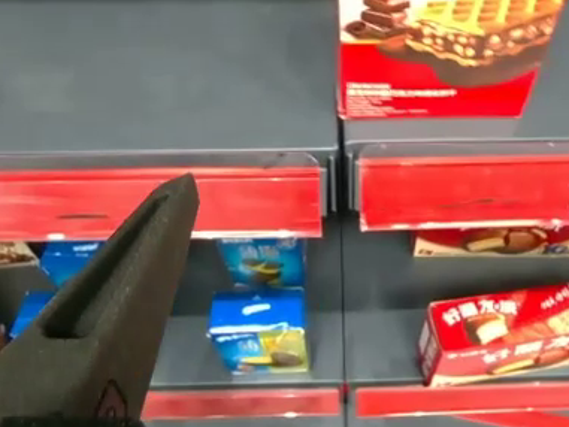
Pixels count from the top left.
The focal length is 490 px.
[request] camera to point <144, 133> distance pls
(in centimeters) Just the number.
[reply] 26.8
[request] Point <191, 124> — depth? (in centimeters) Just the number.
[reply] 26.8
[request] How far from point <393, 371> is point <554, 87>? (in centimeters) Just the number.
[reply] 38.6
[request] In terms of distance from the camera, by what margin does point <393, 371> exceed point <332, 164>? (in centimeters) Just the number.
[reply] 30.1
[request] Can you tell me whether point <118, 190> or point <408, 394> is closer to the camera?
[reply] point <118, 190>
